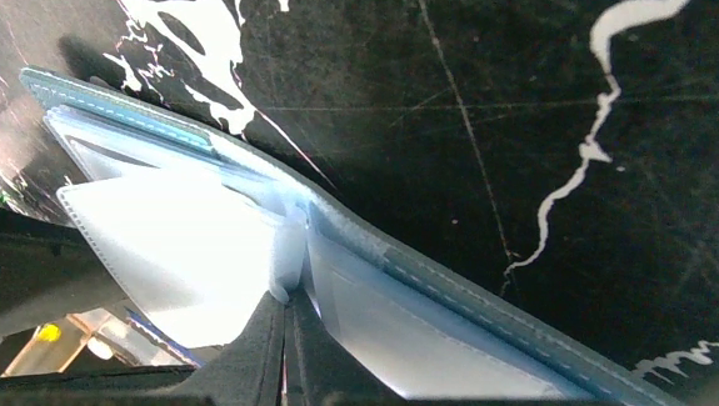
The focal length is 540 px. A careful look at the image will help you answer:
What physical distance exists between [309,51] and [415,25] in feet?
0.060

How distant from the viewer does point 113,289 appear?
15.4cm

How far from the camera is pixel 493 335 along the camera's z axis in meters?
0.091

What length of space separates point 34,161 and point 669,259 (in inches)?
8.81

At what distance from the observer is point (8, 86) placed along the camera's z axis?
0.519ft

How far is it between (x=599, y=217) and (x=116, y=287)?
133 millimetres

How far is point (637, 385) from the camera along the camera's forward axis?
8.6cm

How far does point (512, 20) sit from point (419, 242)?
49mm

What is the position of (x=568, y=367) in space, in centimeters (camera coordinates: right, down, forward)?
(3.2, 2.6, 8.7)

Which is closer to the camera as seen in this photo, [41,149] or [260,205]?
[260,205]

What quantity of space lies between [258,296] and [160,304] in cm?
3.4

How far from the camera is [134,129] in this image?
0.368 ft

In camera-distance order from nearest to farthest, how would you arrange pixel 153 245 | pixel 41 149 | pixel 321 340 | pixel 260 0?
pixel 260 0, pixel 321 340, pixel 153 245, pixel 41 149

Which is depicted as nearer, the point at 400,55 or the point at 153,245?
the point at 400,55

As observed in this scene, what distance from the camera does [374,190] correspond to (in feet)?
0.311

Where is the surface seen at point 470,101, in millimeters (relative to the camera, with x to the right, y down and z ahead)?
(13, -12, 69)

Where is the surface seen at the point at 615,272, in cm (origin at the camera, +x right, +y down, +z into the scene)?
(3.5, 1.0, 7.9)

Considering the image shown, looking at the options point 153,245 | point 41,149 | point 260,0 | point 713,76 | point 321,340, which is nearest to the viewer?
point 713,76

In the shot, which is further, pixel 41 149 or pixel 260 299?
pixel 41 149

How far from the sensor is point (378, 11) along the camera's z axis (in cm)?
6.6

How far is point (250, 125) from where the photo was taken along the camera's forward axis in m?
0.100

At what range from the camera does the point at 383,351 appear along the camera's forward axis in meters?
0.112
